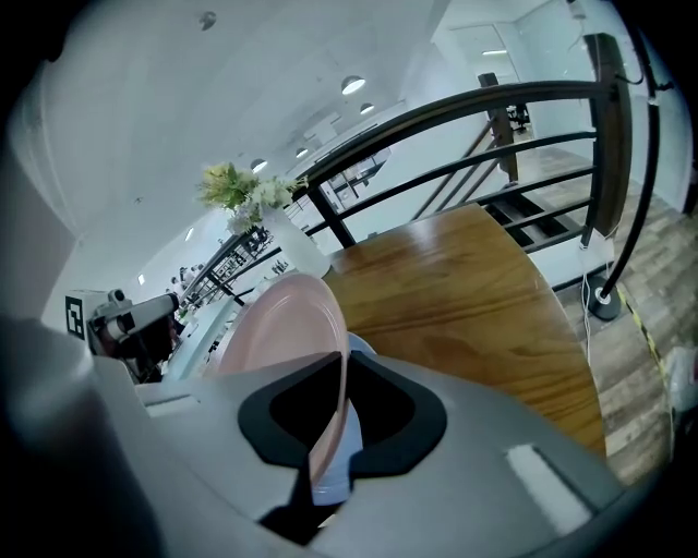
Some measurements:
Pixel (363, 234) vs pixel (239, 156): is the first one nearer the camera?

yes

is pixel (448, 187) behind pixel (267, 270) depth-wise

no

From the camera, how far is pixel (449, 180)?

1.65m, roughly.

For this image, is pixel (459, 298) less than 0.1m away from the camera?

no

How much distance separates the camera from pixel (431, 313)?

Estimated at 0.24m.

